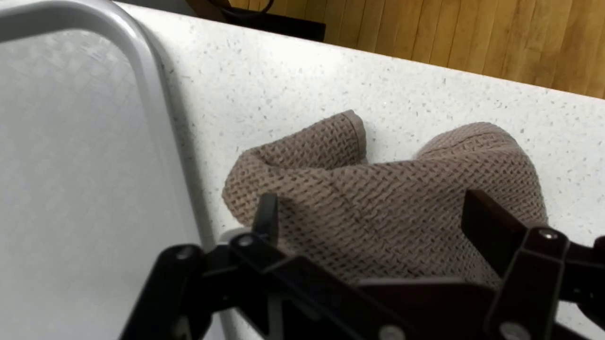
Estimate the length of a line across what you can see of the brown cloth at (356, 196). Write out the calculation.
True size ≈ 17.5 cm
Edge pixels: (222, 194), (542, 200)
Size in pixels = √((542 − 222)² + (200 − 194)²) = 320 px
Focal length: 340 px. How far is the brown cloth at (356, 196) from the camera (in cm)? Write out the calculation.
Depth = focal length × true size ÷ size in pixels = 340 × 17.5 ÷ 320 = 18.6 cm
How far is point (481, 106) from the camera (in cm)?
23.5
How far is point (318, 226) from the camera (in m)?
0.17
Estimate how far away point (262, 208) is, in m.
0.14
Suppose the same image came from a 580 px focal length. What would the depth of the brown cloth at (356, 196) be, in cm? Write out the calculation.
Depth = focal length × true size ÷ size in pixels = 580 × 17.5 ÷ 320 = 31.7 cm
